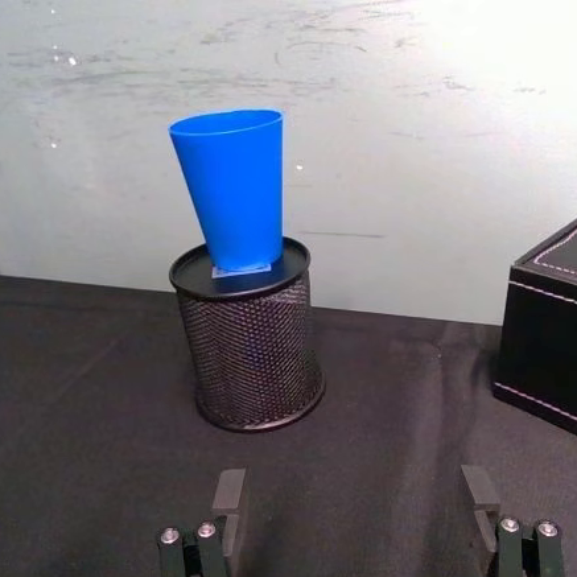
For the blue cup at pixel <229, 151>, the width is 5 centimetres.
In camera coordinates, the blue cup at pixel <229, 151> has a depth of 26 centimetres.
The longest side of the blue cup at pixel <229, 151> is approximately 9 centimetres.
